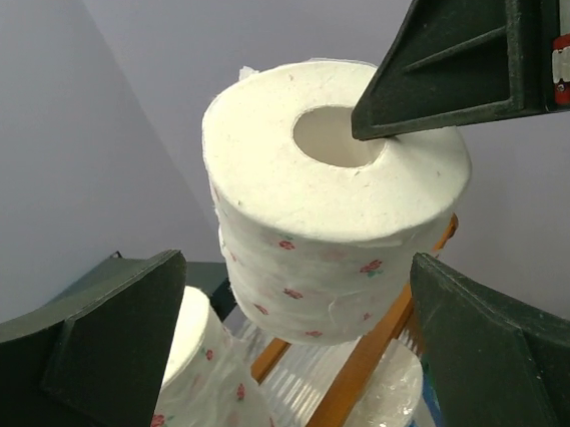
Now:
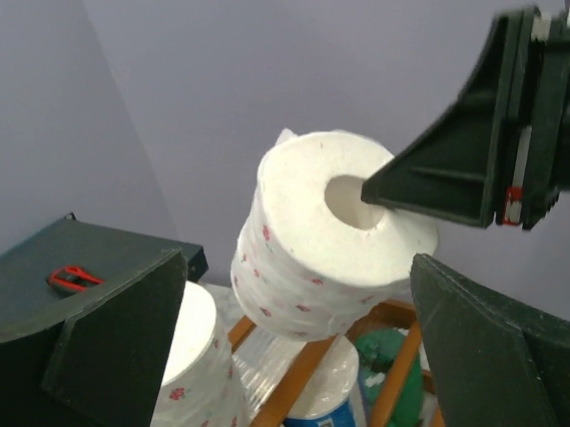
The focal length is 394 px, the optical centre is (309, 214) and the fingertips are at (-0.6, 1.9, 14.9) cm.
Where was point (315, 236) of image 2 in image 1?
[275, 182]
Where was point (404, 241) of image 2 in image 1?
[414, 175]
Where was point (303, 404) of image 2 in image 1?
out of view
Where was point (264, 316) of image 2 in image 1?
[262, 314]
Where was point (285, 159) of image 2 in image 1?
[239, 99]
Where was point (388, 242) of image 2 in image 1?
[389, 179]
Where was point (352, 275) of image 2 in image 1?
[331, 227]
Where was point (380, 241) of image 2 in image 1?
[376, 178]
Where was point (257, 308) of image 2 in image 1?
[252, 305]
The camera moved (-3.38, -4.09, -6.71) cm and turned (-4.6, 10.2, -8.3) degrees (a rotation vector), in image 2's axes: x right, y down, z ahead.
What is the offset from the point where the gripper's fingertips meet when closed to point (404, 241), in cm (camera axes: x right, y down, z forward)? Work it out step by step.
Same point in image 1: (414, 175)
Lens distortion: small
Corrected for the turn = (414, 175) rotated by (4.6, -10.2, 8.3) degrees = (349, 155)
Shift in y = 155 − 241 = -86 px
Pixels from centre = 155 − 214 = -59 px
Depth = (focal length × move down − pixels from centre × move ahead) ÷ shift = (394 × (-4.09) − (-59) × (-6.71)) ÷ (-86) = (-1611.46 − 395.89) ÷ (-86) = -2007.35 ÷ (-86) = 23.3 cm
Right of the camera = (x − centre x) × depth ÷ focal length = (404 − 309) × 23.3 ÷ 394 = 5.6 cm
Down from the camera = (y − centre y) × depth ÷ focal length = (241 − 214) × 23.3 ÷ 394 = 1.6 cm
Offset = (right, down, depth) − fingertips = (5.6, 1.6, 23.3) − (-0.6, 1.9, 14.9) = (6.2, -0.3, 8.4) cm
Between the fingers? no
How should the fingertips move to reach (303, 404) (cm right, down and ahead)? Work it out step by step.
Same point in image 1: out of view, so can't triangulate
Depth by eye ≈ 36.0 cm
Right of the camera = (x − centre x) × depth ÷ focal length = (303 − 309) × 36.0 ÷ 394 = -0.5 cm
Down from the camera = (y − centre y) × depth ÷ focal length = (404 − 214) × 36.0 ÷ 394 = 17.4 cm
Offset = (right, down, depth) − fingertips = (-0.5, 17.4, 36.0) − (-0.6, 1.9, 14.9) = (0.1, 15.5, 21.1) cm
Between the fingers? no
